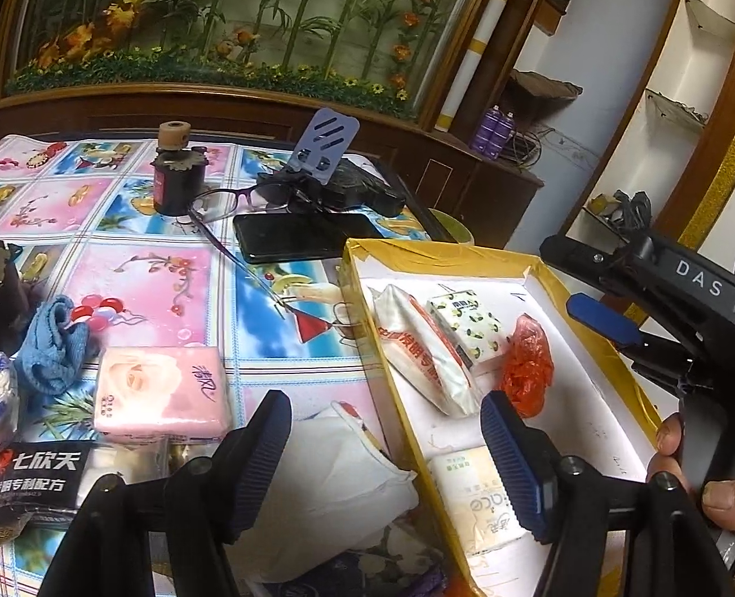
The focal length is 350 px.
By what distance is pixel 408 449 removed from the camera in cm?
16.5

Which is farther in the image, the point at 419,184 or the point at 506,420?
the point at 419,184

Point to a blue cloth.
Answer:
(52, 348)

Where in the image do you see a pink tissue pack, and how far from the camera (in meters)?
(162, 392), 0.155 meters

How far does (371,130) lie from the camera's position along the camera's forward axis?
4.021ft

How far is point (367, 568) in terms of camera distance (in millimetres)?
112

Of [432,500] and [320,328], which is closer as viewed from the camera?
[432,500]

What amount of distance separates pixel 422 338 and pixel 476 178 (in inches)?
50.61

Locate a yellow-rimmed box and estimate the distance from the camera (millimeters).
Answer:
(581,371), 297 millimeters

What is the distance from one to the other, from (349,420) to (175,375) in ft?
0.325

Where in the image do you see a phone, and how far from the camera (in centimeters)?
(298, 235), 34.1 centimeters

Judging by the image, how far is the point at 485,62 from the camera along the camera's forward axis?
4.031ft

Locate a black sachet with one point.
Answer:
(31, 482)

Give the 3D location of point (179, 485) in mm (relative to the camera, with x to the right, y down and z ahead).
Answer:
(-45, 44, 64)

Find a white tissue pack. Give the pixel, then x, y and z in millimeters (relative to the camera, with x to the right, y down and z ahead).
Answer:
(327, 466), at (-20, 78, 148)

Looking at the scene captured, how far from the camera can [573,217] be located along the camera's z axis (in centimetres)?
105.3

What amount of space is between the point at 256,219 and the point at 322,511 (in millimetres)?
288

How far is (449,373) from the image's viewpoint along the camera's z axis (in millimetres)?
204

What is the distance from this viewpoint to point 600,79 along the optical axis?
1060 mm

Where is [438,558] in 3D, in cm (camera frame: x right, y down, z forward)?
(2.9, 11.2, 11.6)

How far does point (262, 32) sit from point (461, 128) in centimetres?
95.5

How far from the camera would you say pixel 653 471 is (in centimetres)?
10.7

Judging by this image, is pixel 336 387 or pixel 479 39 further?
pixel 479 39
